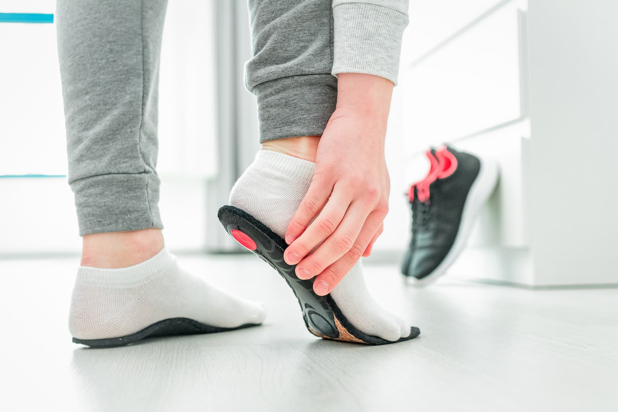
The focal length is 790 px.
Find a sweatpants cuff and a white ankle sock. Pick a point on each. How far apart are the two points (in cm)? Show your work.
Sweatpants cuff: at (117, 202), depth ≈ 83.7 cm
White ankle sock: at (150, 300), depth ≈ 86.9 cm
Difference in the image plane ≈ 11.2 cm
Depth difference = 86.9 - 83.7 = 3.2 cm
Straight-line distance = √(difference in the image plane² + depth difference²) = √(11.2² + 3.2²) = 11.6 cm
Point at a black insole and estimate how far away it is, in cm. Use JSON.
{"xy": [303, 289], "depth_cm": 78.4}
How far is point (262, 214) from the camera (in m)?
0.783
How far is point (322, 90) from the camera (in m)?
0.784
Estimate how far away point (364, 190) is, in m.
0.727
